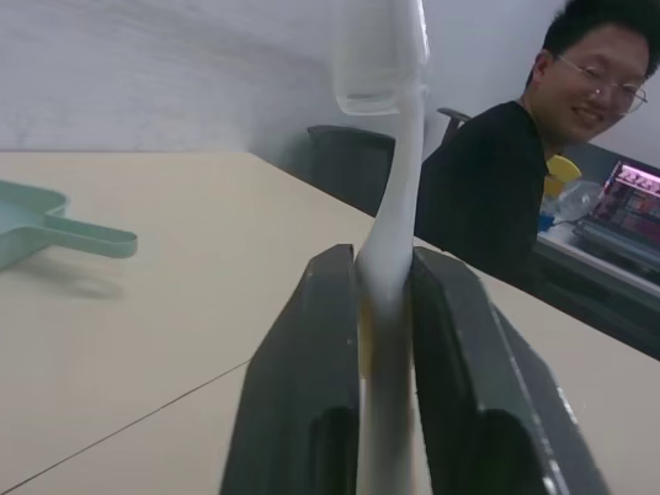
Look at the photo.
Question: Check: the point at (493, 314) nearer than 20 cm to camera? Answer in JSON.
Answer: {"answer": true}

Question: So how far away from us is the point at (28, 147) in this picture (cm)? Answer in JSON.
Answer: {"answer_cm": 63.1}

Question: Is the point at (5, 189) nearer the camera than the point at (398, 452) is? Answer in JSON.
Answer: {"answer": false}

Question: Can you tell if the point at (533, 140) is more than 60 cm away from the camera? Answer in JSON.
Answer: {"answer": true}

